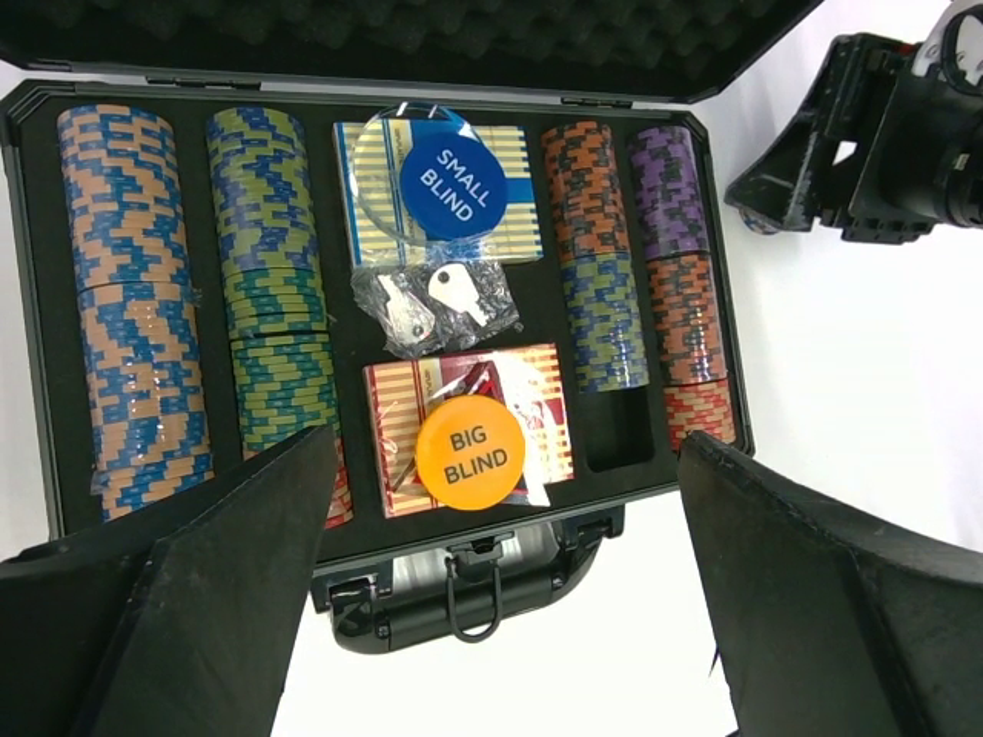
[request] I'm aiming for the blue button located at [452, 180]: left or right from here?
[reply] left
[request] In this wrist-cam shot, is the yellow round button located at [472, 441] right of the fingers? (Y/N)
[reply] N
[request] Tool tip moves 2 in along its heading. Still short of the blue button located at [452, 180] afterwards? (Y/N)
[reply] Y
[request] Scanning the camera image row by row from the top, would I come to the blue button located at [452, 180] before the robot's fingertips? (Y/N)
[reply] Y
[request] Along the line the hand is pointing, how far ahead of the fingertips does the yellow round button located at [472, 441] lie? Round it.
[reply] 2 in
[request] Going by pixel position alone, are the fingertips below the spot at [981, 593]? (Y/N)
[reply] N
